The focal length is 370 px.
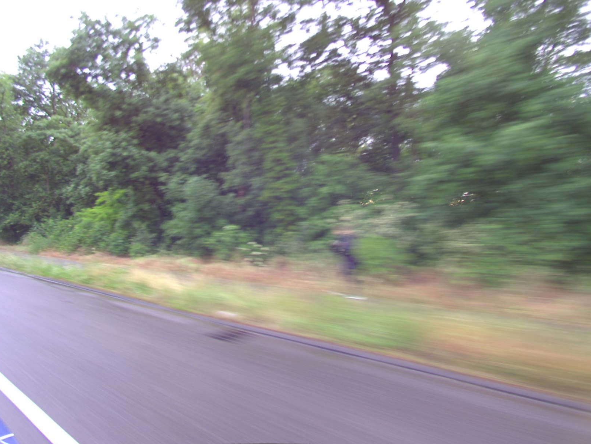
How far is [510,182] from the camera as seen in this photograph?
402 inches

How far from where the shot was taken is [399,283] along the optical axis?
10111 millimetres

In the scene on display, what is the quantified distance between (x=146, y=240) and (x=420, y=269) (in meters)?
14.5

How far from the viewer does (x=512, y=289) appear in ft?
26.5

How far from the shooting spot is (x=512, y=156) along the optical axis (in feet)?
30.0

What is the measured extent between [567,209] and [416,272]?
417cm

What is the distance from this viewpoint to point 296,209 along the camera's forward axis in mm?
15286

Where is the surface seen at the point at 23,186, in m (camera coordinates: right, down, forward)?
(-24.47, -3.11, 31.35)

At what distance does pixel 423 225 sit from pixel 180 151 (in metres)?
16.0

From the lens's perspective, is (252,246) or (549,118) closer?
(549,118)

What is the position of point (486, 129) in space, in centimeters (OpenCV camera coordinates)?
(540, -255, 1091)

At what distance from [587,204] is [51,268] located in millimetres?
17175

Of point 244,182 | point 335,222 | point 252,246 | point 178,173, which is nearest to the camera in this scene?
point 335,222

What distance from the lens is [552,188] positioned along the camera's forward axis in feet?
30.2

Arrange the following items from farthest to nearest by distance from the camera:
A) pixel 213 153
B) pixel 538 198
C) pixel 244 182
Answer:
pixel 213 153 → pixel 244 182 → pixel 538 198

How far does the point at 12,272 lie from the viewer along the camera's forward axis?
13.0m

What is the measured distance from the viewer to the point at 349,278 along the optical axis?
30.0 feet

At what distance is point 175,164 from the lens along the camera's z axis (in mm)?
22559

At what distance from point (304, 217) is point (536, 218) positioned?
7.96 meters

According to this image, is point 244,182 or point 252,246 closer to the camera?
point 252,246

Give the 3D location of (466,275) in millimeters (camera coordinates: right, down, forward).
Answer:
(4511, 1371, 10174)

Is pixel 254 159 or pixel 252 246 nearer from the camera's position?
pixel 252 246

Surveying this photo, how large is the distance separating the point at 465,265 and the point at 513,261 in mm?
1057
